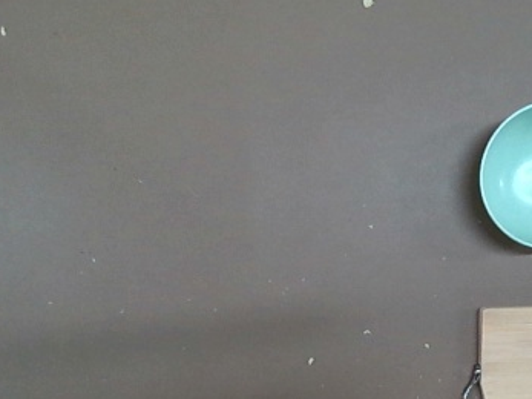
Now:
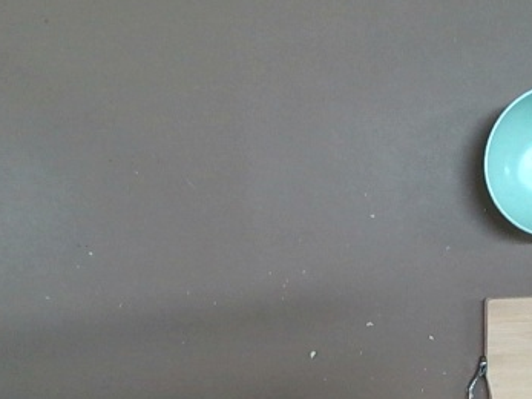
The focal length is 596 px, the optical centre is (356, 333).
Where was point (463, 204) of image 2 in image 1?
[459, 216]
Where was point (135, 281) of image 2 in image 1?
[137, 287]
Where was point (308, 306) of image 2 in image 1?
[307, 313]
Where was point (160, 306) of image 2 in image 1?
[161, 312]
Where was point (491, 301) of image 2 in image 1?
[485, 310]
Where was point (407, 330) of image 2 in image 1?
[403, 338]
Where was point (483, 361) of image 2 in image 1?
[477, 369]
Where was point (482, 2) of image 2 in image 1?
[478, 22]
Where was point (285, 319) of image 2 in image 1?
[284, 327]
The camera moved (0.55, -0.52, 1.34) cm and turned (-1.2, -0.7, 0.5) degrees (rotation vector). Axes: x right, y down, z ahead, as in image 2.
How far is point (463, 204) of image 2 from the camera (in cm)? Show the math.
Same point in image 1: (459, 216)
Lens distortion: small
Corrected for the turn = (459, 216) rotated by (1.2, 0.7, -0.5) degrees = (466, 202)
Disparity in x = 466 − 463 = 3 px, too small to triangulate
Estimated depth ≈ 58.3 cm
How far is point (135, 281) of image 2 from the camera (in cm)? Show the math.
Same point in image 1: (137, 287)
Lens distortion: small
Corrected for the turn = (137, 287) rotated by (1.2, 0.7, -0.5) degrees = (144, 277)
Disparity in x = 144 − 135 = 9 px, too small to triangulate
Estimated depth ≈ 60.4 cm
